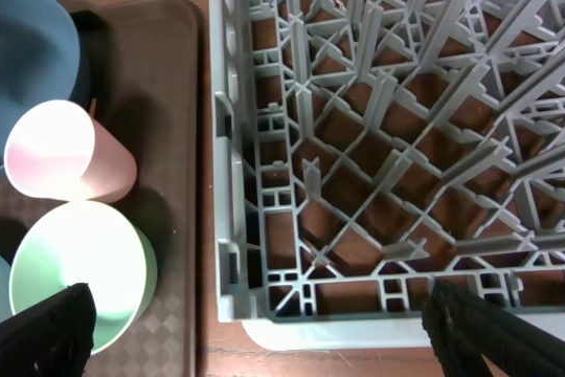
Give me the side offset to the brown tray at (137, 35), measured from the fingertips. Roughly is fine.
13 centimetres left

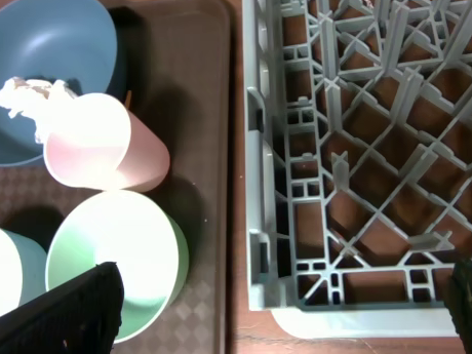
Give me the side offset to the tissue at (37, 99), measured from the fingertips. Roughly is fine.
26 centimetres left

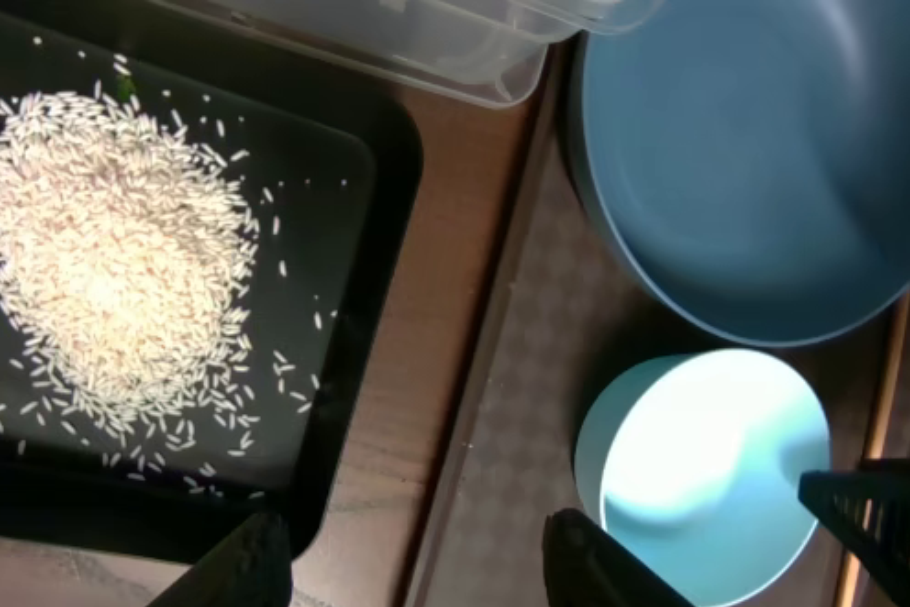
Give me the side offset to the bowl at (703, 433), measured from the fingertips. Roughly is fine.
15 centimetres right

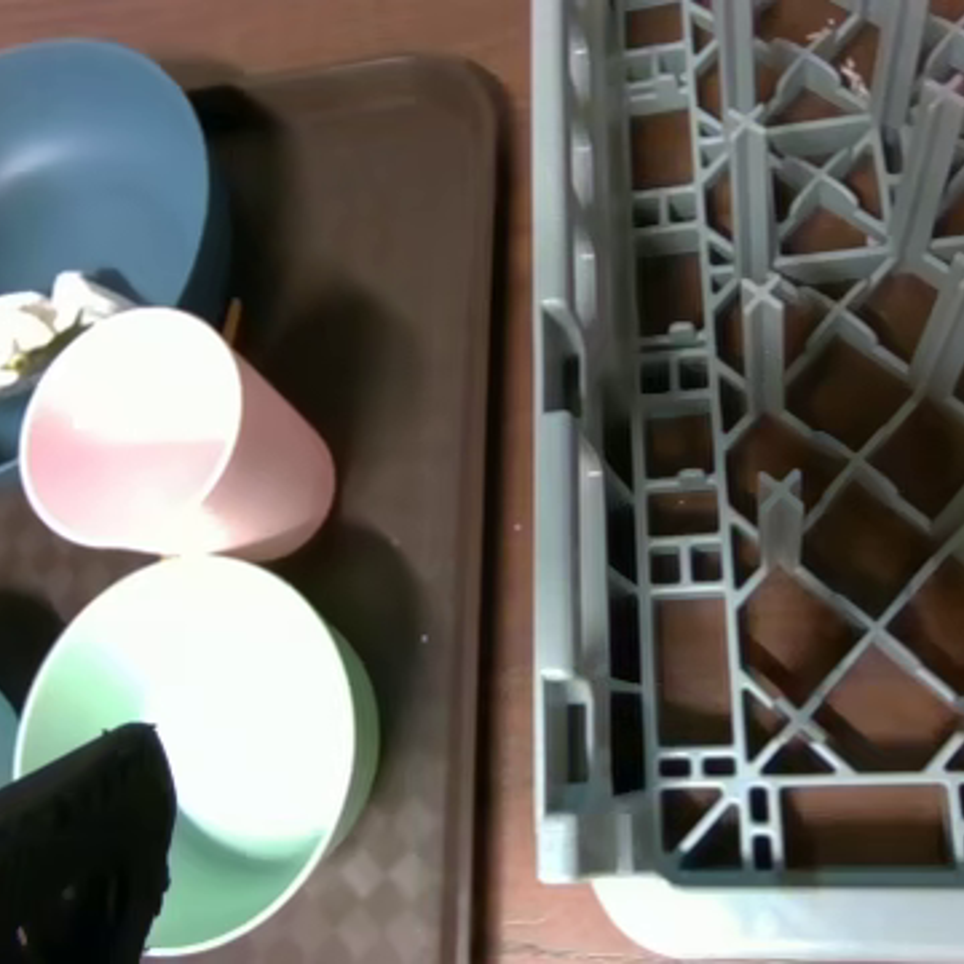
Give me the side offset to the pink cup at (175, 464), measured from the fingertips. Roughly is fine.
14 centimetres left

